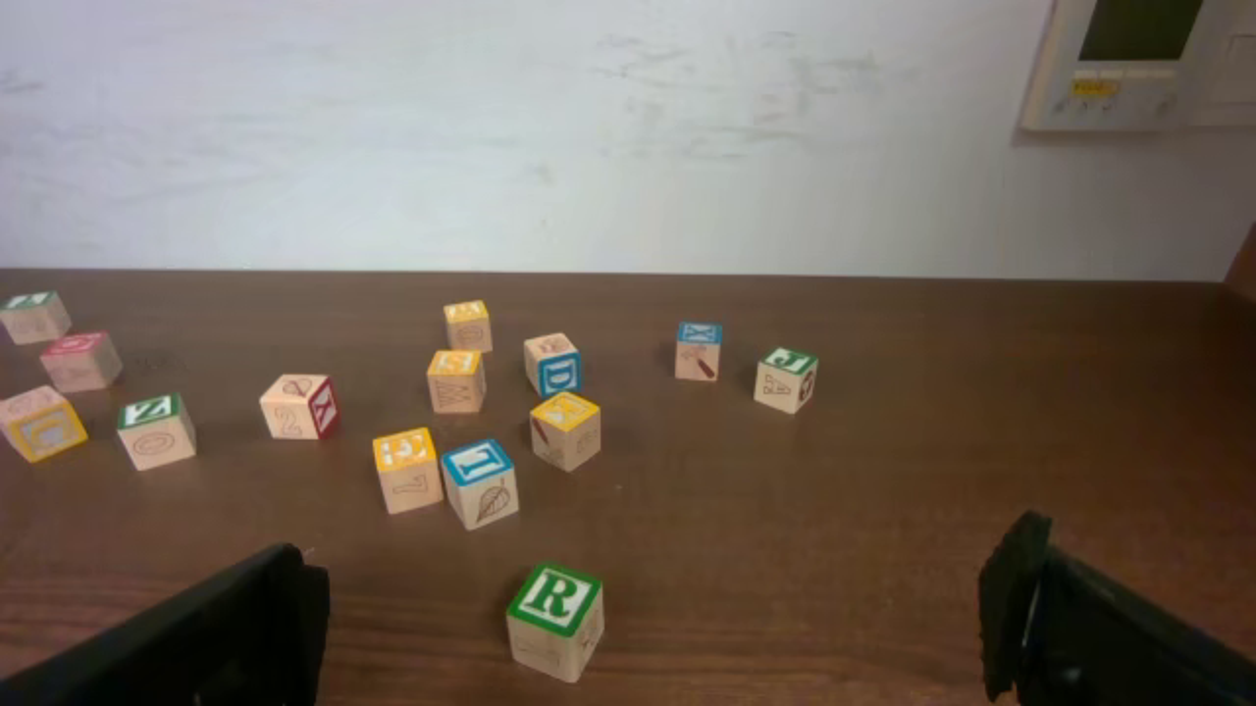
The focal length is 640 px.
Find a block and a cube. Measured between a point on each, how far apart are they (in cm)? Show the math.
Block: at (556, 616), depth: about 25.1 cm
Cube: at (477, 467), depth: about 32.9 cm
Difference across the image: about 6.6 cm
Depth difference = 32.9 - 25.1 = 7.8 cm
Total distance = sqrt(difference across the image^2 + depth difference^2) = sqrt(6.6^2 + 7.8^2) = 10.2 cm
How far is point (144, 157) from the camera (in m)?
0.576
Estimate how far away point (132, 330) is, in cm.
52.7
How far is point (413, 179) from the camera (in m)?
0.582
